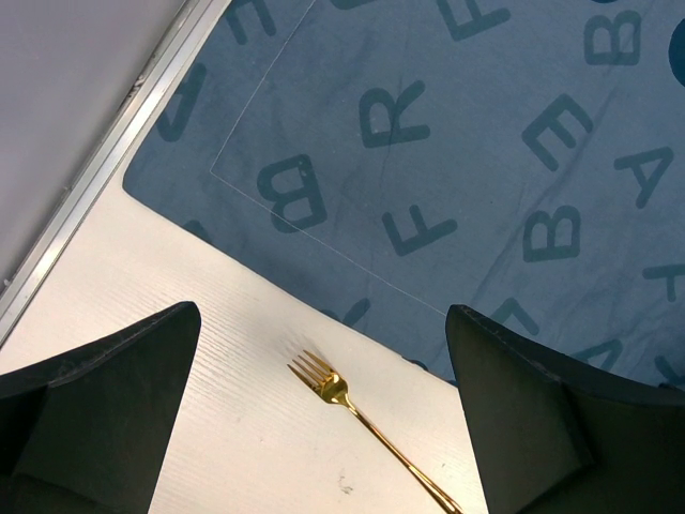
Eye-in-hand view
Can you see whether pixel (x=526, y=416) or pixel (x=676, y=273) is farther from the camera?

Pixel (x=676, y=273).

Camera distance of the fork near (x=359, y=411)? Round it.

34 cm.

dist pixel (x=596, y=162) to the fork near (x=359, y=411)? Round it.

30 cm.

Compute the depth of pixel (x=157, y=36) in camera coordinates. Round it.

33 cm.

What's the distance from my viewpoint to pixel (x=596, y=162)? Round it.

36 cm.

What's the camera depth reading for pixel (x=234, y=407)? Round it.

33 cm.

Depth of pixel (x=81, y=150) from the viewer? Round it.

32 cm.

